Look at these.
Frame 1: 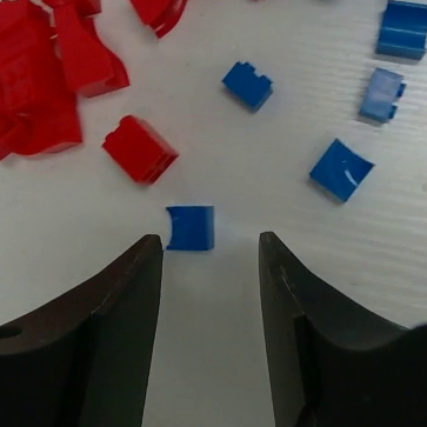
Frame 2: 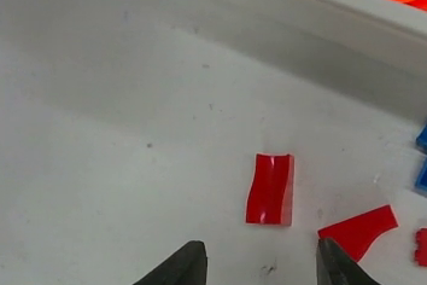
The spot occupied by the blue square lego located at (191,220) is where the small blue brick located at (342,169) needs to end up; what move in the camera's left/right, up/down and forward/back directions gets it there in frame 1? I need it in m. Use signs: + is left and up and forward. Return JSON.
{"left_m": 0.052, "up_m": -0.018, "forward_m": 0.012}
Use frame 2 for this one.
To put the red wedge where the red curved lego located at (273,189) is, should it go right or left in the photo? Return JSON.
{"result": "left"}
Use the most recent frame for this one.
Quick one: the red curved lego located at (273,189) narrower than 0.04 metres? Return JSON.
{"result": true}
